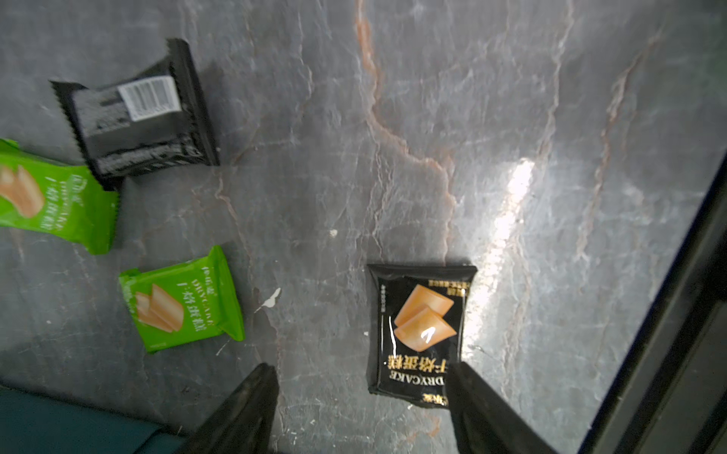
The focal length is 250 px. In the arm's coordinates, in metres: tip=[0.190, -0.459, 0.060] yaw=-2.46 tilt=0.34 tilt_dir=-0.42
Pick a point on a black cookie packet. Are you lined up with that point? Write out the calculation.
Black cookie packet: pixel (420, 333)
Spot straight below the gripper: (374, 309)
Offset right in the picture ≈ 0.024 m
Offset up in the picture ≈ -0.004 m
Picture right, in the arm's axes = (cos(yaw), sin(yaw)) = (cos(-2.46), sin(-2.46)) = (-0.777, -0.630)
Picture up, in the arm's axes = (-sin(yaw), cos(yaw)) = (0.630, -0.777)
Move = offset right × picture right + offset up × picture up = 0.024 × (-0.777, -0.630) + (-0.004) × (0.630, -0.777) = (-0.021, -0.012) m
New position = tip + move = (0.190, -0.459) + (-0.021, -0.012) = (0.169, -0.471) m
Length of the move = √((-0.021)² + (-0.012)²) = 0.024 m
Lined up (within 0.02 m)? 0.024 ≥ 0.02, so no
